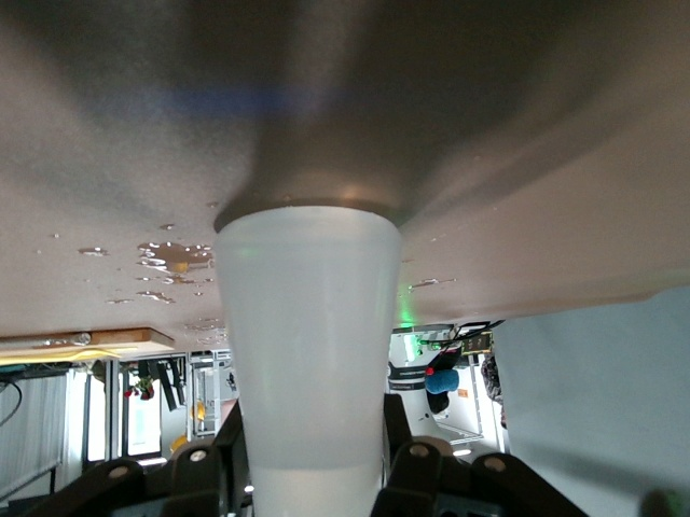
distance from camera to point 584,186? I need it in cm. It's 13.8 cm away.
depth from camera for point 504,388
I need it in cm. I'd estimate 211.5 cm.
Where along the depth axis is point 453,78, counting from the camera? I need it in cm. About 7.6 cm from the camera.
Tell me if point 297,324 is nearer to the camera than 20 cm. yes
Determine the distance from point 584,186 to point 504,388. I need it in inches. The distance is about 87.0 in.
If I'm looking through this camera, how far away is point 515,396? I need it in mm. That's 2029 mm.
